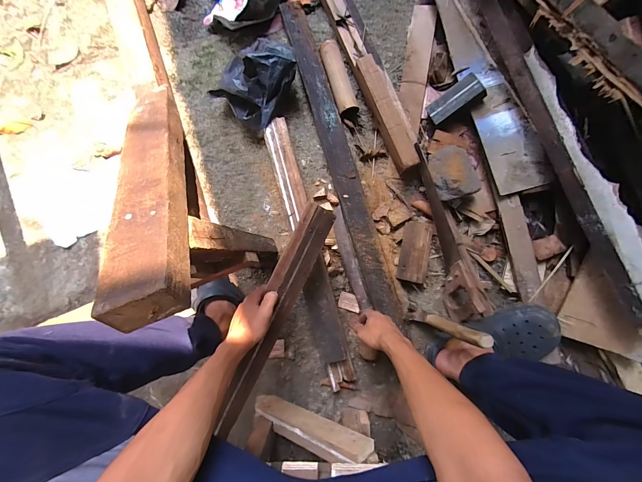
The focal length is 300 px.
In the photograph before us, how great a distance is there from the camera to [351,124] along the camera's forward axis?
29.73 inches

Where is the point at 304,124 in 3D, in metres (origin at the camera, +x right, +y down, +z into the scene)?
(-0.043, -0.297, 0.756)

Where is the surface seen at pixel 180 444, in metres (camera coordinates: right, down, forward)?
(-0.153, 0.221, 0.323)

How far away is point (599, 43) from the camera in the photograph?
51.9 centimetres

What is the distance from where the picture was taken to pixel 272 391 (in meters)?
0.733

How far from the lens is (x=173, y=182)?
12.30 inches

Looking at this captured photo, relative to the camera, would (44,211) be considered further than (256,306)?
Yes

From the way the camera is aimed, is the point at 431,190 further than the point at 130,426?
Yes

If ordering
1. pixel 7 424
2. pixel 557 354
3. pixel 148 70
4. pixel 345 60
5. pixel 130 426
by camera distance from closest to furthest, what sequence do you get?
pixel 7 424 < pixel 130 426 < pixel 148 70 < pixel 557 354 < pixel 345 60

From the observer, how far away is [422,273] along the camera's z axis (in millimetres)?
700

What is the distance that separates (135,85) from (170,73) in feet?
1.322

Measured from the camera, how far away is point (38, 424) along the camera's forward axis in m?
0.299

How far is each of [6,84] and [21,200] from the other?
1.083 ft

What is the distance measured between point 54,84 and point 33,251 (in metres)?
0.450

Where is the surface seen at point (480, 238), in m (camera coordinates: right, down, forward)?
(0.381, -0.005, 0.712)

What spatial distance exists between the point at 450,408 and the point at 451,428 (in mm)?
22

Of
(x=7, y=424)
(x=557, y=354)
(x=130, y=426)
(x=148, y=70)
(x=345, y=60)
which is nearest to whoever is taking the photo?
(x=7, y=424)

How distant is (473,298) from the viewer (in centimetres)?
62.3

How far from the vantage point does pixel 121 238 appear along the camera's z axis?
0.854ft

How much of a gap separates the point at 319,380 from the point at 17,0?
1.294 metres

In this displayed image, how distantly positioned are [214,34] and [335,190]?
0.549m

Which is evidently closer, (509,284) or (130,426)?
(130,426)

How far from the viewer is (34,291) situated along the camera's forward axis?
2.525 feet
